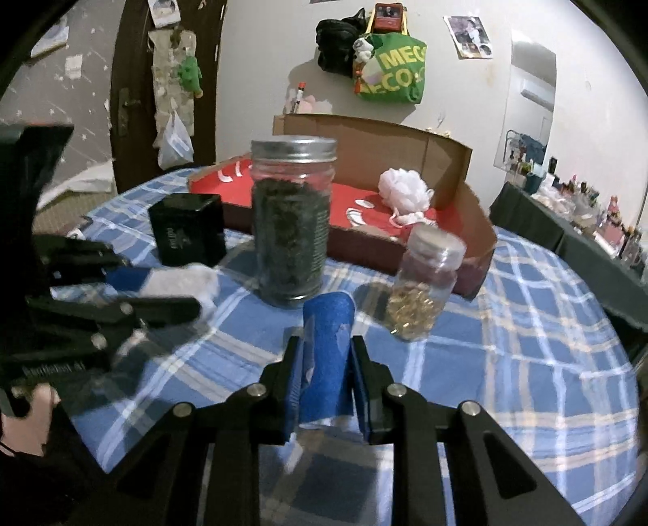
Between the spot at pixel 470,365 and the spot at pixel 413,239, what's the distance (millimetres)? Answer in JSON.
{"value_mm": 107}
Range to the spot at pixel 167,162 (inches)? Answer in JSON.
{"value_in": 41.5}
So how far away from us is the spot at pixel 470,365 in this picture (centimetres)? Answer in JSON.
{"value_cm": 16.0}
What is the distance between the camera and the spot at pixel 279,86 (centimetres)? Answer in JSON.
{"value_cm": 110.3}
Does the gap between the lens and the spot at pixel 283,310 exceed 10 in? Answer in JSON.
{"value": false}
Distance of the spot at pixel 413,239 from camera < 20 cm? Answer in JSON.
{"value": true}
